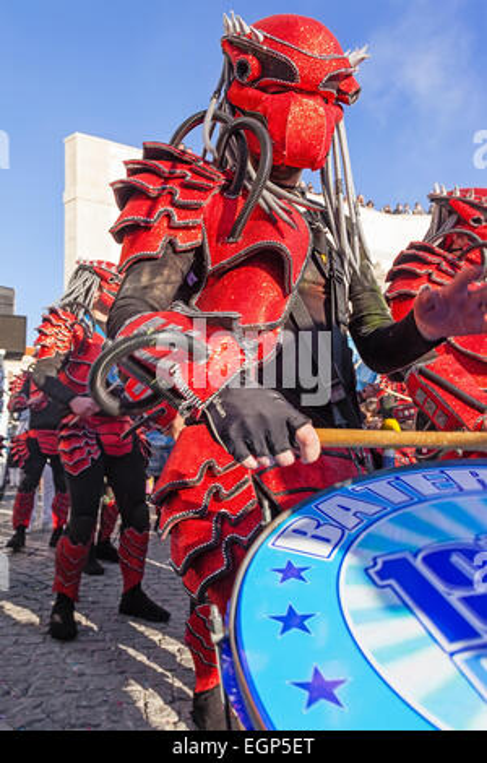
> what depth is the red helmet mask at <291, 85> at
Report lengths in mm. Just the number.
2078
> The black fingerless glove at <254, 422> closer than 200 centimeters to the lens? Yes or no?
yes
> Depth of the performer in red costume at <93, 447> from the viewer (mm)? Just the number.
4002
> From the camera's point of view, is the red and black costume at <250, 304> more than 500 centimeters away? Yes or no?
no
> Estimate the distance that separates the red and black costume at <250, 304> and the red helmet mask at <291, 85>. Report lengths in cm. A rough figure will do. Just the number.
52
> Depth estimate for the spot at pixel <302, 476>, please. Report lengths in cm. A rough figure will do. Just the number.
197
